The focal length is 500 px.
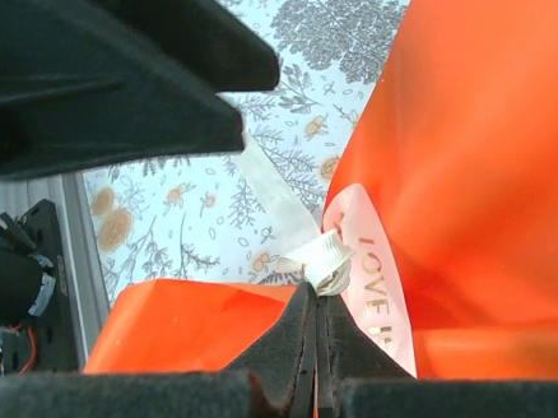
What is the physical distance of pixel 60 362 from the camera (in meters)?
0.395

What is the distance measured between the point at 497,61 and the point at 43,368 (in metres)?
0.386

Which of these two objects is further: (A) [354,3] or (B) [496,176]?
(A) [354,3]

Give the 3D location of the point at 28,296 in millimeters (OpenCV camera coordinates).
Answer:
(-205, 72, 428)

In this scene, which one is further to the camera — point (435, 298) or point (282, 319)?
point (435, 298)

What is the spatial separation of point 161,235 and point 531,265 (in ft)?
0.943

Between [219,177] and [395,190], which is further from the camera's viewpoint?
[219,177]

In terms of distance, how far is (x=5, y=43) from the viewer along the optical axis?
0.139 metres

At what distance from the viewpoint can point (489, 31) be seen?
21.0 centimetres

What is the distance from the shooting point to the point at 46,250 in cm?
47.2

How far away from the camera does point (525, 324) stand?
0.201 meters

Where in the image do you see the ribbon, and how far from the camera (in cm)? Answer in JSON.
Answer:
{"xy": [363, 263], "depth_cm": 21.0}

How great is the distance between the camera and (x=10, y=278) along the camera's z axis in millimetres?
417

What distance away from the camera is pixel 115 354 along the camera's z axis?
278mm

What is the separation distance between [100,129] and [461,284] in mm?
169

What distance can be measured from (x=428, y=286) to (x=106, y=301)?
27.9cm

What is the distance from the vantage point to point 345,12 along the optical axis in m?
0.412

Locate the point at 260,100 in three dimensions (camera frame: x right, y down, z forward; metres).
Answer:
(-0.014, -0.089, 0.420)
